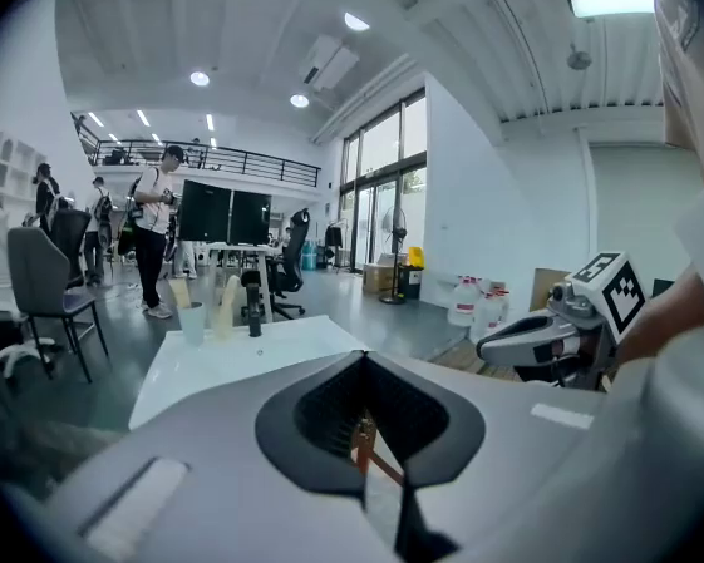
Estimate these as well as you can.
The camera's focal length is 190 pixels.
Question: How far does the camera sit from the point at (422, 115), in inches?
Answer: Around 114.8in.

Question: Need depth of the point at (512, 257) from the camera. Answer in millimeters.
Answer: The point at (512, 257) sits about 1832mm away.

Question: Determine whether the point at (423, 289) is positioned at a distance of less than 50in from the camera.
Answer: Nope

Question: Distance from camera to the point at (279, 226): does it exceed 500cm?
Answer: Yep

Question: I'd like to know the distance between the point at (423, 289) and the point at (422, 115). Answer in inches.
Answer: I get 141.2in.

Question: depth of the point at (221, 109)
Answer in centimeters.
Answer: Its depth is about 371.4cm.

